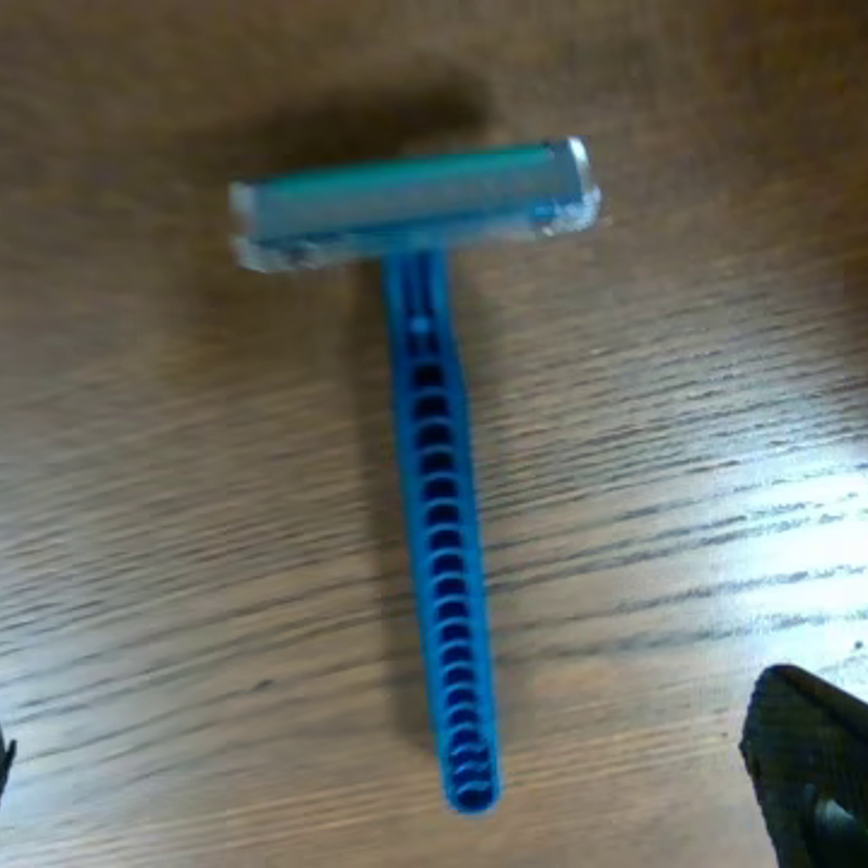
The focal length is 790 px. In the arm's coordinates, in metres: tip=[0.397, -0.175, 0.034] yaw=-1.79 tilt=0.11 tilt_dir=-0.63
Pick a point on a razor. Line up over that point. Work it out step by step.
Razor: at (399, 208)
Where the gripper would land: (366, 552)
Offset right in the picture ≈ 0.004 m
Offset up in the picture ≈ 0.057 m
Picture right, in the arm's axes = (cos(yaw), sin(yaw)) = (cos(-1.79), sin(-1.79)) = (-0.217, -0.976)
Picture up, in the arm's axes = (-sin(yaw), cos(yaw)) = (0.976, -0.217)
Move = offset right × picture right + offset up × picture up = 0.004 × (-0.217, -0.976) + 0.057 × (0.976, -0.217) = (0.055, -0.016) m
New position = tip + move = (0.397, -0.175) + (0.055, -0.016) = (0.452, -0.191) m
Length of the move = √(0.055² + (-0.016)²) = 0.057 m
Lined up before moving (within 0.02 m)? 0.057 ≥ 0.02, so no
